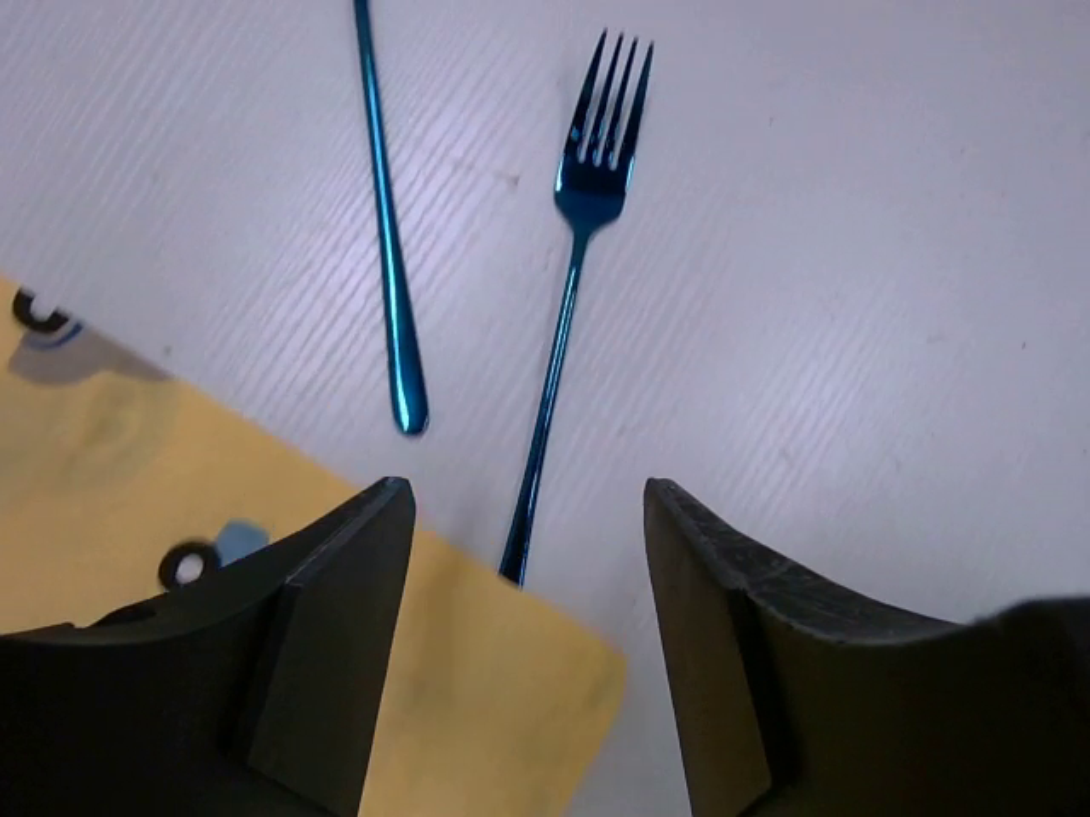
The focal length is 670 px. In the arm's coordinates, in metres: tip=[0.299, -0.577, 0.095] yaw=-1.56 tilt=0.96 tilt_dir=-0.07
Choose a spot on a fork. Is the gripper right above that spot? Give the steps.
Fork: pixel (600, 160)
Going straight down, the gripper lands at: (511, 482)
Error right in the picture: about 0.029 m
Error up in the picture: about 0.104 m
Picture right, in the arm's axes = (cos(yaw), sin(yaw)) = (cos(-1.56), sin(-1.56)) = (0.011, -1.000)
Picture up, in the arm's axes = (-sin(yaw), cos(yaw)) = (1.000, 0.011)
Move = error right * picture right + error up * picture up = 0.029 * (0.011, -1.000) + 0.104 * (1.000, 0.011) = (0.104, -0.028) m
New position = tip + move = (0.299, -0.577) + (0.104, -0.028) = (0.403, -0.605) m
Length of the move = sqrt(0.104^2 + (-0.028)^2) = 0.108 m
Lined up (within 0.02 m)? 0.108 >= 0.02, so no
